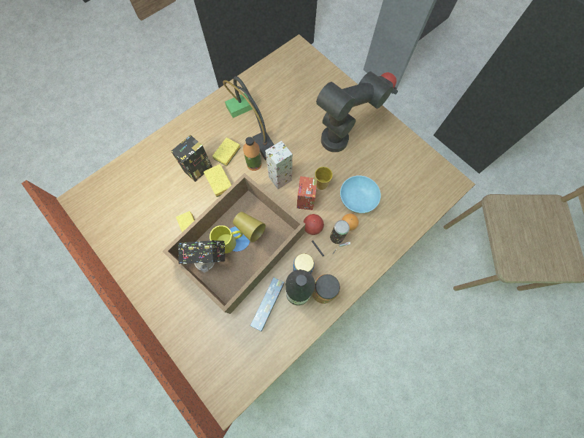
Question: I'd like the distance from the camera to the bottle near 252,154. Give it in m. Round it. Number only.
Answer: 1.2

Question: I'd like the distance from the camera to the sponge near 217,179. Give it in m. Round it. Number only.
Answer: 1.3

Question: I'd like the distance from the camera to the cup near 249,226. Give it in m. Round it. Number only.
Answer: 1.1

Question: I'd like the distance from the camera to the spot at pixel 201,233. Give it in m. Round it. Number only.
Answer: 1.2

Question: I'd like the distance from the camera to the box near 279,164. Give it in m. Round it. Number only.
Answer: 1.1

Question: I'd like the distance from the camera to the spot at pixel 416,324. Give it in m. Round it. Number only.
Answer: 1.9

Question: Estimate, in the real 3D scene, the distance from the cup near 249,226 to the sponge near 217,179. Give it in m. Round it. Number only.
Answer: 0.3

